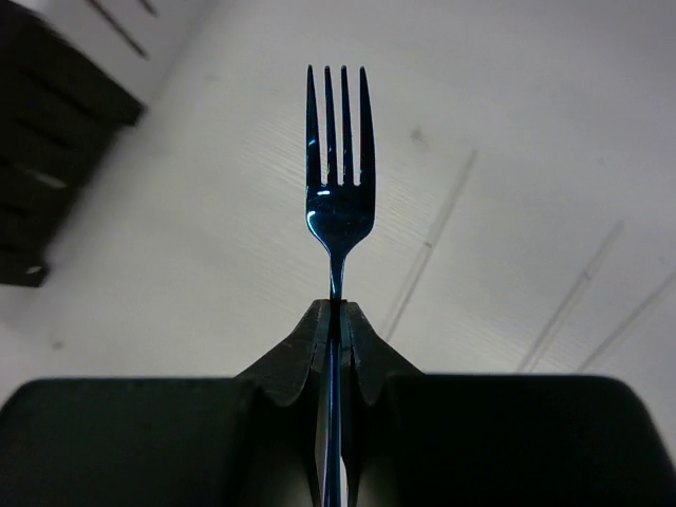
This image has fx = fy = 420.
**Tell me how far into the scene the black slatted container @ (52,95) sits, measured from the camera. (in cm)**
29.6 cm

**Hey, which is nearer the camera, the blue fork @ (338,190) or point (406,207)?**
The blue fork @ (338,190)

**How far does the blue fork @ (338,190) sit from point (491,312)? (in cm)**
21.7 cm

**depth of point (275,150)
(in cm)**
35.5 cm

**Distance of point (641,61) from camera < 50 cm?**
Yes

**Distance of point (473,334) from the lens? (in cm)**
30.9 cm

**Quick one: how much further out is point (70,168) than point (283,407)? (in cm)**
29.6 cm

